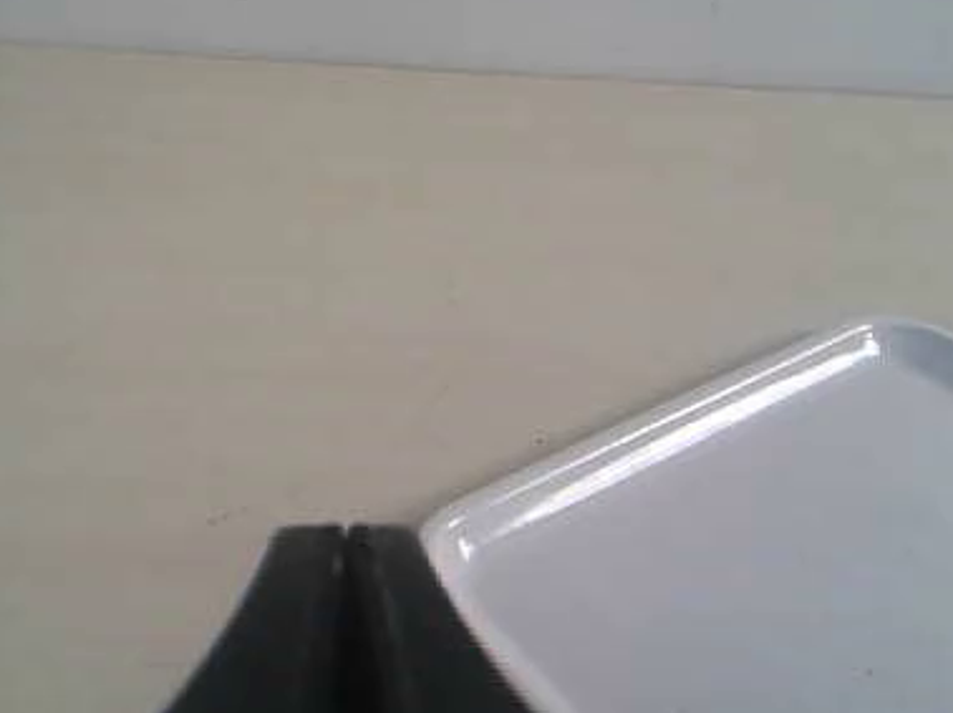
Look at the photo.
(1) What is the white tray at (x=853, y=651)'s position relative to the fingertips, in the tool frame?
Solution: right: 14.4 cm / down: 15.1 cm / forward: 19.8 cm
